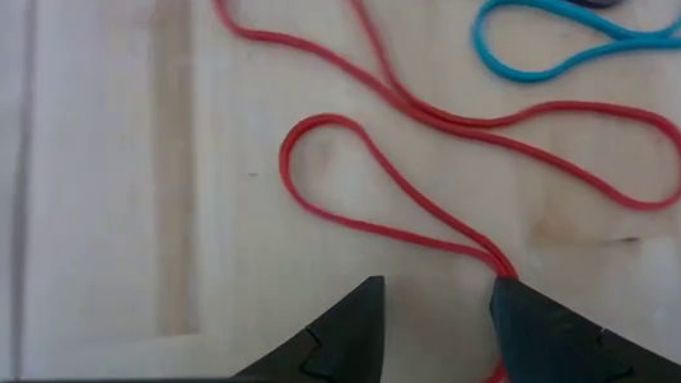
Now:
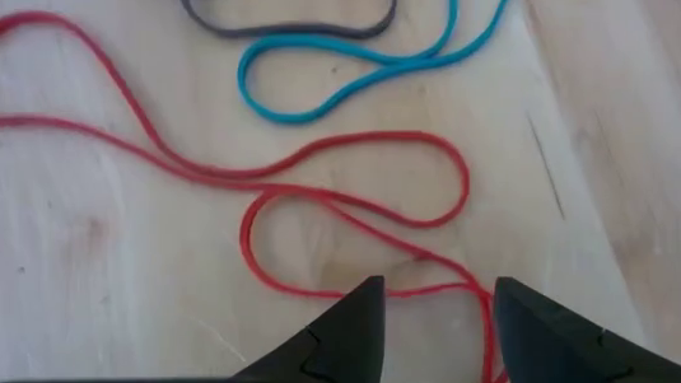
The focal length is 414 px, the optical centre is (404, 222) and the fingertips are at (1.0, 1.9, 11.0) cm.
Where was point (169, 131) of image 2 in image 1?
[400, 68]
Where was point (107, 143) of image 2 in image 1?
[342, 69]
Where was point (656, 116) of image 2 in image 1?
out of view
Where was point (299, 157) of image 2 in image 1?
[523, 116]
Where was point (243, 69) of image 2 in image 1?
[479, 19]
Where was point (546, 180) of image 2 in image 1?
out of view
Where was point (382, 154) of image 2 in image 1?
[605, 127]
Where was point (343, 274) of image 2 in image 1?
[552, 239]
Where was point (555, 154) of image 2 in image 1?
out of view
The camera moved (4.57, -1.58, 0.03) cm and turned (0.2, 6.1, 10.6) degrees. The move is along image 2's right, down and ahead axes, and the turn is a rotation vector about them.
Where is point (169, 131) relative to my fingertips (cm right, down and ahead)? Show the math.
Match in image 1: (400, 68)
Lens distortion: small
Corrected for the turn = (400, 68) rotated by (-0.2, -6.1, -10.6) degrees = (327, 76)
Parallax in x = 327 - 169 = 158 px
Pixels from centre = 327 - 404 = -77 px
Depth = (focal length · move right - pixels from centre · move ahead) / parallax = (414 · 4.57 - (-77) · 0.03) / 158 = (1891.98 - (-2.31)) / 158 = 1894.29 / 158 = 12.0 cm
Right of the camera = (x - centre x) · depth / focal length = (169 - 404) · 12.0 / 414 = -6.8 cm
Down from the camera = (y - centre y) · depth / focal length = (131 - 222) · 12.0 / 414 = -2.6 cm
From the fingertips = (right, down, depth) - fingertips = (-6.8, -2.6, 12.0) - (1.0, 1.9, 11.0) = (-7.8, -4.5, 1.0) cm
Is that point where the fingertips would close? no
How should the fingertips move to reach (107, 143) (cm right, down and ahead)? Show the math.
Match in image 1: (342, 69)
Lens distortion: small
Corrected for the turn = (342, 69) rotated by (-0.2, -6.1, -10.6) degrees = (268, 85)
Parallax in x = 268 - 107 = 161 px
Pixels from centre = 268 - 404 = -136 px
Depth = (focal length · move right - pixels from centre · move ahead) / parallax = (414 · 4.57 - (-136) · 0.03) / 161 = (1891.98 - (-4.08)) / 161 = 1896.06 / 161 = 11.8 cm
Right of the camera = (x - centre x) · depth / focal length = (107 - 404) · 11.8 / 414 = -8.5 cm
Down from the camera = (y - centre y) · depth / focal length = (143 - 222) · 11.8 / 414 = -2.3 cm
From the fingertips = (right, down, depth) - fingertips = (-8.5, -2.3, 11.8) - (1.0, 1.9, 11.0) = (-9.5, -4.2, 0.8) cm
Is that point where the fingertips would close? no
